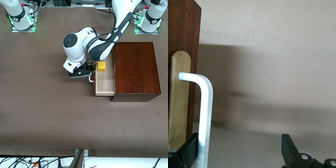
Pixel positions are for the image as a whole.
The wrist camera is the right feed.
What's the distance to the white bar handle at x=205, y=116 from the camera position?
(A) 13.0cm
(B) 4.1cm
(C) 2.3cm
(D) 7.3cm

(A) 13.0cm

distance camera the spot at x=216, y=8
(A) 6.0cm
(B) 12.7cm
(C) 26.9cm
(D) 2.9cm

(C) 26.9cm

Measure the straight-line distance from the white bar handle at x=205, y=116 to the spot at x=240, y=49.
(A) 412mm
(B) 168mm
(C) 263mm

(B) 168mm

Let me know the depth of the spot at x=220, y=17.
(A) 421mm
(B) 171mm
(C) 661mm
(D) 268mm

(D) 268mm

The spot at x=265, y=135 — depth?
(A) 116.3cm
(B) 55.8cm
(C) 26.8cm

(C) 26.8cm

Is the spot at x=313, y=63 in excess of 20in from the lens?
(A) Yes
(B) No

(B) No

